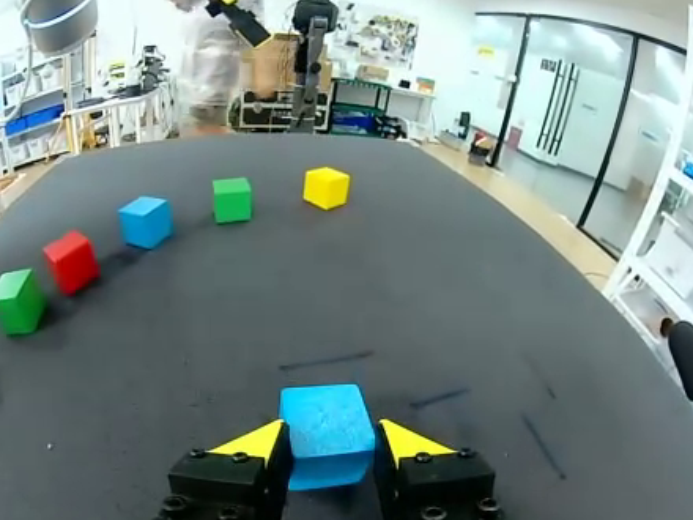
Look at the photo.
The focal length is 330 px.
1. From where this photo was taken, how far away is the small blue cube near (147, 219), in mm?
I'd say 210 millimeters.
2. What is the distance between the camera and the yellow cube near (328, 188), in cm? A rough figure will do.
Close to 29 centimeters.
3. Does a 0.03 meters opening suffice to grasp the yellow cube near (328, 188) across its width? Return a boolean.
False
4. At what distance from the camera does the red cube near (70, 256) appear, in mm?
Estimated at 162 millimeters.
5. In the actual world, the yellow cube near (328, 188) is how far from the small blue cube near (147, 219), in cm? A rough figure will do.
16 centimeters or so.
